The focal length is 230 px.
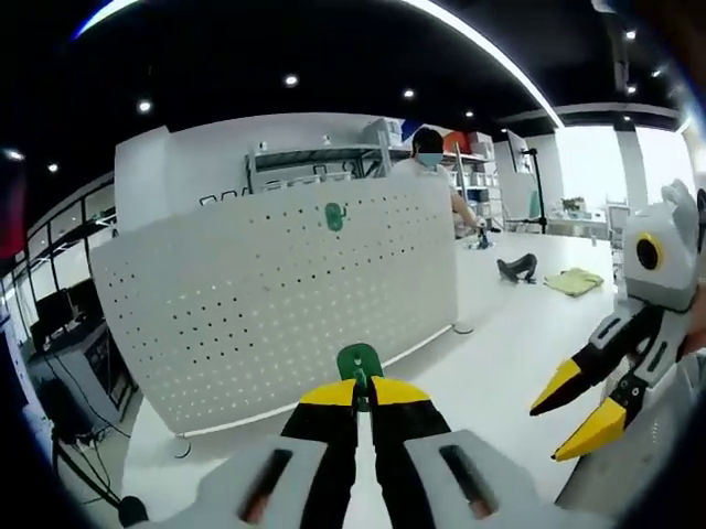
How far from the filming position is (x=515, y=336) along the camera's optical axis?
0.441 m

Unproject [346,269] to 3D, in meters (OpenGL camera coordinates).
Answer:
(-0.020, 0.001, -0.390)

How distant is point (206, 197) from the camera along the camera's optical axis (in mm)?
2127

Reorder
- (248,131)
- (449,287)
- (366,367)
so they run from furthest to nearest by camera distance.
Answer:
(248,131)
(449,287)
(366,367)

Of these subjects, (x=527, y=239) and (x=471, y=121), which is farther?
(x=471, y=121)

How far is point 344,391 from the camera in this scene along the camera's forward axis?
9.2 cm

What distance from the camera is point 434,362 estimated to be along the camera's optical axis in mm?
443

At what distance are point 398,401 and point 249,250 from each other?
0.979 feet

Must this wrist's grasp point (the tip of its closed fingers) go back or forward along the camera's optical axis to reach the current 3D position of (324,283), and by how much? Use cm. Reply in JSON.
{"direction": "forward", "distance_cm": 25.0}

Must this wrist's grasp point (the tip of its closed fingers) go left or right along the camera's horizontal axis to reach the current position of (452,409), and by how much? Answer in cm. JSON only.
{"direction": "right", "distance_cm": 15.6}

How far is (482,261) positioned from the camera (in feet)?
3.411

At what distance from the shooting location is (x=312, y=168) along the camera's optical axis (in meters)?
2.722

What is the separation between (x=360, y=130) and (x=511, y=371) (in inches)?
136.59

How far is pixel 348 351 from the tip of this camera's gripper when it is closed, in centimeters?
1.2

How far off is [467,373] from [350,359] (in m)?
0.360

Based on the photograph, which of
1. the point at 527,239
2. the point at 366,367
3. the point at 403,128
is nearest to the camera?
the point at 366,367

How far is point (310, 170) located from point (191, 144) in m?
1.581

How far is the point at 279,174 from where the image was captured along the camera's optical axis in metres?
2.518

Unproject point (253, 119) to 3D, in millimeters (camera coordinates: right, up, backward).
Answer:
(-1307, 1863, -2236)

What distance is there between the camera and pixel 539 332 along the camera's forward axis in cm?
42.2

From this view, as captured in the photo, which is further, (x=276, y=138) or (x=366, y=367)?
(x=276, y=138)

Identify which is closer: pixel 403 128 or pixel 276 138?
pixel 276 138

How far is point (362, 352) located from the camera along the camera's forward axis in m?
0.135

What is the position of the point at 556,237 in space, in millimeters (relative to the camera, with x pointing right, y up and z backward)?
(1459, 238, -1248)

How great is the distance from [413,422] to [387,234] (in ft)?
1.238

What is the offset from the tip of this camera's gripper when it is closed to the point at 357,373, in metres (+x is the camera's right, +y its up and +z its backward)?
(0.002, -0.011, -0.006)

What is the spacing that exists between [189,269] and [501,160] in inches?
225.92
